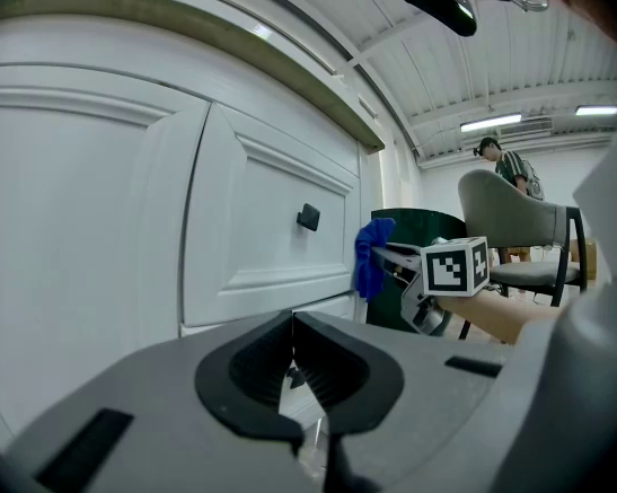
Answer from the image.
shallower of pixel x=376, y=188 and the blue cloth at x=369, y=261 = the blue cloth at x=369, y=261
